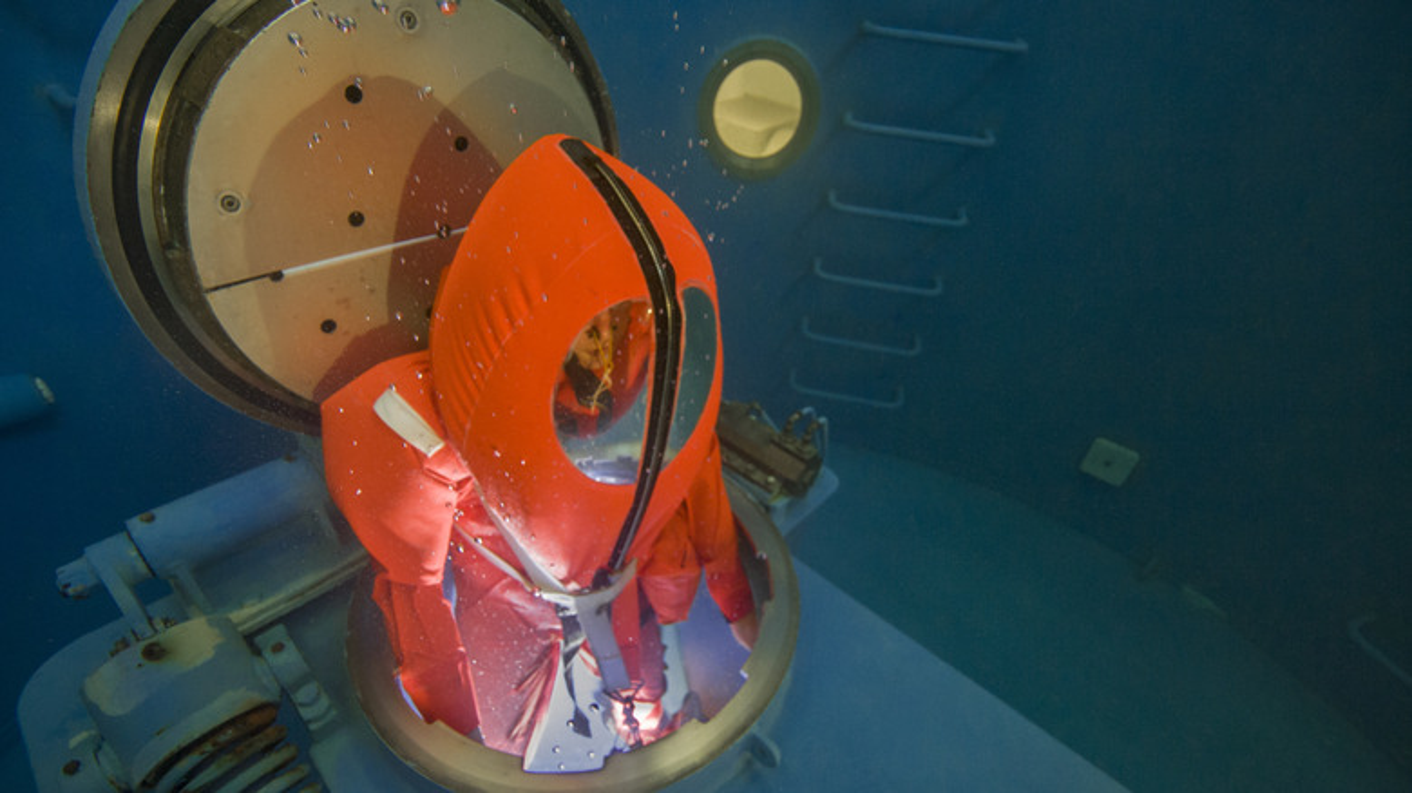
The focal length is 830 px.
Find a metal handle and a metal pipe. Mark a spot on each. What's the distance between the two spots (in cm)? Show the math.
Metal handle: pixel (945, 38), depth: about 178.7 cm
Metal pipe: pixel (225, 515), depth: about 137.7 cm
Difference across the image: about 162.2 cm
Depth difference = 178.7 - 137.7 = 41.0 cm
Distance = sqrt(difference across the image^2 + depth difference^2) = sqrt(162.2^2 + 41.0^2) = 167.3 cm
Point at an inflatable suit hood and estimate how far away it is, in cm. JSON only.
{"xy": [536, 368], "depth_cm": 109.2}
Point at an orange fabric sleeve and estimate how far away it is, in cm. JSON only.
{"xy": [388, 477], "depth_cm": 122.7}
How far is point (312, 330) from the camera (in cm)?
130.7
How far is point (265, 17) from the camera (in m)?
1.111
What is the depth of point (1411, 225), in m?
1.657
